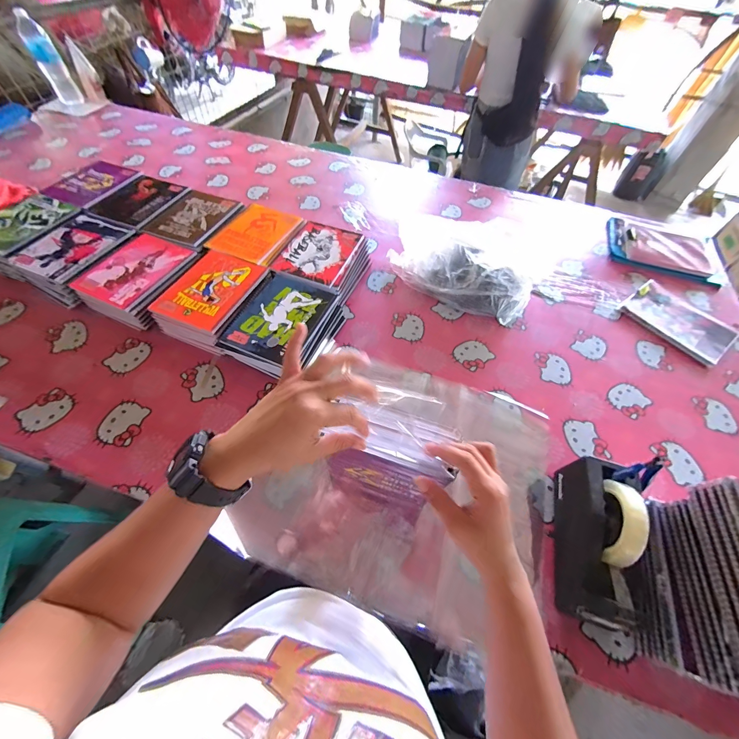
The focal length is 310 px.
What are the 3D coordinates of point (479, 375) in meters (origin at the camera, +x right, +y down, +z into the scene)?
(0.227, 0.013, 0.645)

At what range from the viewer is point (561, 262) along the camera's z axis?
85.8cm

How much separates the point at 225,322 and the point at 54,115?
1.470 meters

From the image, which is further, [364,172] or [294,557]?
[364,172]

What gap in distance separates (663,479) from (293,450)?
2.145 feet

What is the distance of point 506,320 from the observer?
0.720 m

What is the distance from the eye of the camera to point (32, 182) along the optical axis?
0.940 meters

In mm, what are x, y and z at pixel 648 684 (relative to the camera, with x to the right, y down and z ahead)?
(353, 398, 396)

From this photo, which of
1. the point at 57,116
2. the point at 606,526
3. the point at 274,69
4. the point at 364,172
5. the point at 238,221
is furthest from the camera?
the point at 274,69

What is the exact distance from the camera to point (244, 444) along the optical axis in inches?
10.14

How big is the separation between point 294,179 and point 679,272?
1.164 m

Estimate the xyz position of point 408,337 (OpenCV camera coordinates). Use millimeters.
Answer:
(86, -71, 690)

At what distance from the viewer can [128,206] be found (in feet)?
2.548

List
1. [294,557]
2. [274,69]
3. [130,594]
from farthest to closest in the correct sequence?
[274,69] → [294,557] → [130,594]

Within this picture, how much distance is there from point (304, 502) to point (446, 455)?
31.9 centimetres

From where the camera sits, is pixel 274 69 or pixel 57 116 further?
pixel 274 69

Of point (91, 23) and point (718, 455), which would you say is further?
point (91, 23)

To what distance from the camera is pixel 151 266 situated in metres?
0.675

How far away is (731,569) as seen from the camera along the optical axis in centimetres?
35.2

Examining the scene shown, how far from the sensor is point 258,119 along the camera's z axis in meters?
2.243

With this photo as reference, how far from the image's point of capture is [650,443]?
1.905ft

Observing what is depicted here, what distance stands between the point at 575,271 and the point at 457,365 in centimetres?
49.1

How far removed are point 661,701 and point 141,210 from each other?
1.289 meters
